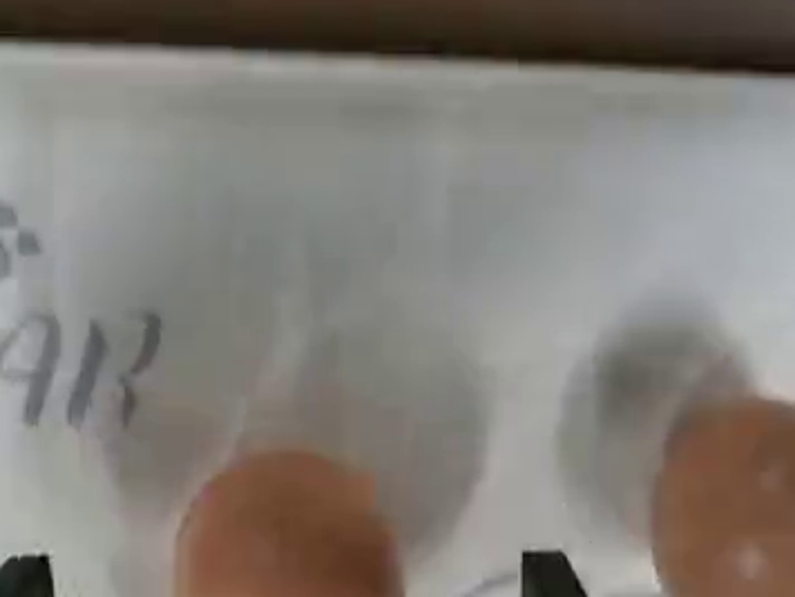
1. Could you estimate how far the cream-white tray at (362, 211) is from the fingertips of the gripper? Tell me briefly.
My estimate: 6 cm.
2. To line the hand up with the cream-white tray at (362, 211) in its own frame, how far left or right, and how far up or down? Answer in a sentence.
Shift 1 cm right and 6 cm up.
